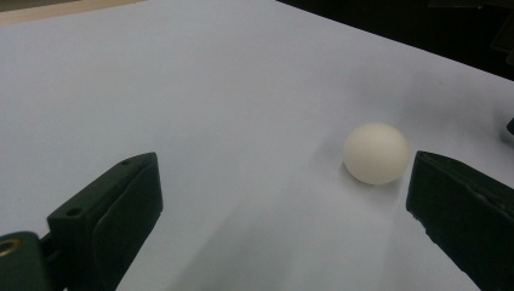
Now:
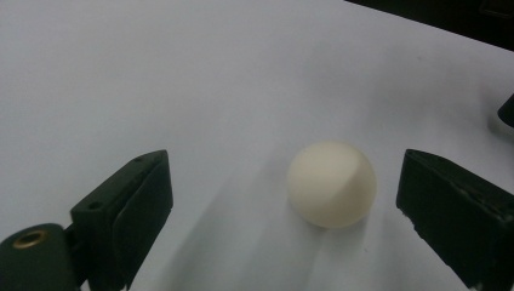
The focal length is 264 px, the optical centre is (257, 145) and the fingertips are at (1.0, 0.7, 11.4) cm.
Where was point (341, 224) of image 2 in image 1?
[384, 181]
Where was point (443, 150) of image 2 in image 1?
[462, 154]
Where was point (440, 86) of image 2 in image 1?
[459, 105]
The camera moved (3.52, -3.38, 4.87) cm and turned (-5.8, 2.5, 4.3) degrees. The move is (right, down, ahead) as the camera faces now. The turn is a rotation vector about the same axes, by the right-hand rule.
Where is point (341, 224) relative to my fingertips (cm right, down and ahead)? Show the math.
Match in image 1: (384, 181)
Lens distortion: small
With the camera's turn undone = (384, 181) rotated by (5.8, -2.5, -4.3) degrees = (371, 145)
Shift in y = 145 - 224 = -79 px
Pixels from centre = 145 - 145 = 0 px
Depth = (focal length × move down - pixels from centre × move ahead) / shift = (264 × (-3.38) - 0 × 4.87) / (-79) = (-892.32 - 0) / (-79) = -892.32 / (-79) = 11.3 cm
Right of the camera = (x - centre x) × depth / focal length = (341 - 257) × 11.3 / 264 = 3.6 cm
Down from the camera = (y - centre y) × depth / focal length = (224 - 145) × 11.3 / 264 = 3.4 cm
From the fingertips = (right, down, depth) - fingertips = (3.6, 3.4, 11.3) - (1.0, 0.7, 11.4) = (2.6, 2.7, -0.1) cm
If I closed now, would that point be between the fingertips? no
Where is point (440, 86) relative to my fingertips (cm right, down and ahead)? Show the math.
Match in image 1: (459, 105)
Lens distortion: small
With the camera's turn undone = (459, 105) rotated by (5.8, -2.5, -4.3) degrees = (441, 64)
Shift in y = 64 - 86 = -22 px
Pixels from centre = 64 - 145 = -81 px
Depth = (focal length × move down - pixels from centre × move ahead) / shift = (264 × (-3.38) - (-81) × 4.87) / (-22) = (-892.32 - (-394.47)) / (-22) = -497.85 / (-22) = 22.6 cm
Right of the camera ≈ 15.9 cm
Down from the camera ≈ -5.1 cm
From the fingertips = (right, down, depth) - fingertips = (15.9, -5.1, 22.6) - (1.0, 0.7, 11.4) = (14.9, -5.8, 11.2) cm
If I closed now, would that point be between the fingertips? no
